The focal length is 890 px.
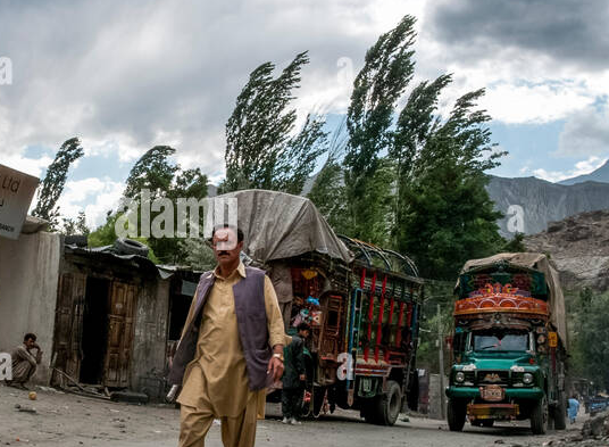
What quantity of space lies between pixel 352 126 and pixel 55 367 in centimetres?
2553

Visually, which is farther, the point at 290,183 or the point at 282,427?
the point at 290,183

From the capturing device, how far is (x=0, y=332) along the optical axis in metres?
17.8

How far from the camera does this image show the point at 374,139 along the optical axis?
41.0 meters

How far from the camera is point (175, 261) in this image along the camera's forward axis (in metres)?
29.4

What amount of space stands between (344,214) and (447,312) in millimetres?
13125

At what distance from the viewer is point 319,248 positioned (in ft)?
60.8

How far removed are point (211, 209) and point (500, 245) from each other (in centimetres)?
2565

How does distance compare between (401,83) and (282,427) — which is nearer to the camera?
(282,427)

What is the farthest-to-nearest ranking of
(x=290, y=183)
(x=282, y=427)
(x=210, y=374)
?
(x=290, y=183) > (x=282, y=427) > (x=210, y=374)

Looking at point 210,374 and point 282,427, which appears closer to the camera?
point 210,374

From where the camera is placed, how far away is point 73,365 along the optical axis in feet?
59.5

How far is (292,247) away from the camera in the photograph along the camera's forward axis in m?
18.5

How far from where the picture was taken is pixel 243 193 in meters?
19.4

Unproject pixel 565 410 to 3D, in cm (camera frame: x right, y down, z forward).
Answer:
(736, 537, 2661)

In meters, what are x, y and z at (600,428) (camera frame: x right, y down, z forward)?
(5.01, 3.53, 16.00)

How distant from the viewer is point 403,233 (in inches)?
1623

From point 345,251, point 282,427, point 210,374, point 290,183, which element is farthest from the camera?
point 290,183

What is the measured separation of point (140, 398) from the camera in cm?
1879

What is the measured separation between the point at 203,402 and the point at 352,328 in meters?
14.1

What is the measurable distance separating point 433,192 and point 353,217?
428cm

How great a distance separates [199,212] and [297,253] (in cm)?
1578

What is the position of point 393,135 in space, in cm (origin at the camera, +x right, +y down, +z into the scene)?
(389, -390, 4146)
